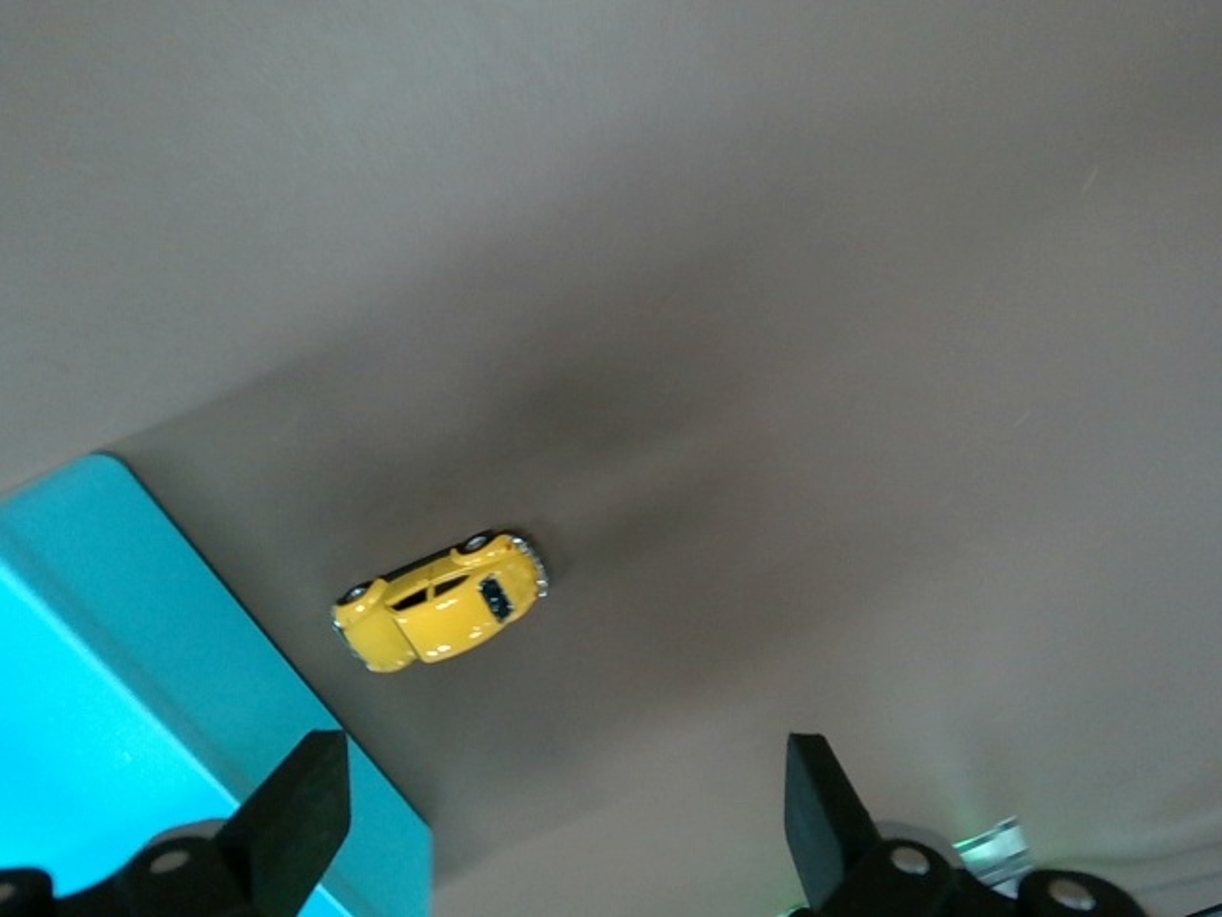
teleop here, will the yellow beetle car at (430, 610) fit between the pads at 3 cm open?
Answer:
No.
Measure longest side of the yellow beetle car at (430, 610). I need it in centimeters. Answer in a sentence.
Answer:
Along its longest axis, the yellow beetle car at (430, 610) measures 10.7 cm.
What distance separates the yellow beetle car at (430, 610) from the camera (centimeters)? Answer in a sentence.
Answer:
The yellow beetle car at (430, 610) is at a depth of 36.1 cm.
